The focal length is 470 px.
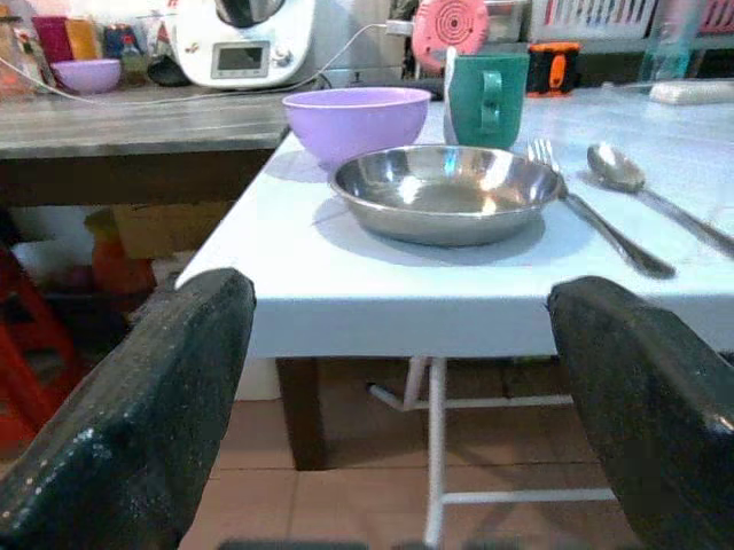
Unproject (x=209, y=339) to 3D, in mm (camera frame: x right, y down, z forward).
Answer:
(-26, 11, 77)

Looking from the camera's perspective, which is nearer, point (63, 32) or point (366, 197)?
point (366, 197)

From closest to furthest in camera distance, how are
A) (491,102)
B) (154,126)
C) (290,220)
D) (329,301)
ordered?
(329,301), (290,220), (491,102), (154,126)

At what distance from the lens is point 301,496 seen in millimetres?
924

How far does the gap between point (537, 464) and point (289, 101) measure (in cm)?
88.1

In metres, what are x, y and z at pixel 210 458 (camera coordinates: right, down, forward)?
(-0.027, 0.032, 0.079)

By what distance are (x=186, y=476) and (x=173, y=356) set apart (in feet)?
0.062

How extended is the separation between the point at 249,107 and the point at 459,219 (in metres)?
0.645

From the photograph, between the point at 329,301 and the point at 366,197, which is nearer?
the point at 329,301

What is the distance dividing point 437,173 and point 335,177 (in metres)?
0.099

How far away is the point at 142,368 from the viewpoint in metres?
0.063

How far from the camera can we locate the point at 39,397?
986 millimetres

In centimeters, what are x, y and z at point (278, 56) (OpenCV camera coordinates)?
(-17.4, -42.3, 91.6)

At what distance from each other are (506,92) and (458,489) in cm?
78.6

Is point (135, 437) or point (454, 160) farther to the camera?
point (454, 160)

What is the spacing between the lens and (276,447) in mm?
1028

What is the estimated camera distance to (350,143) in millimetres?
402

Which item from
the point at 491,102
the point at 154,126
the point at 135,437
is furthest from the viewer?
the point at 154,126

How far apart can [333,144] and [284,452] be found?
80.6 centimetres

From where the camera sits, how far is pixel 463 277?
0.824 feet

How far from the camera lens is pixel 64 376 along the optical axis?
108.9 centimetres

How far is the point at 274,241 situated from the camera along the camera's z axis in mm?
308

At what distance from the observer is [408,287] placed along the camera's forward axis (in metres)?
0.244
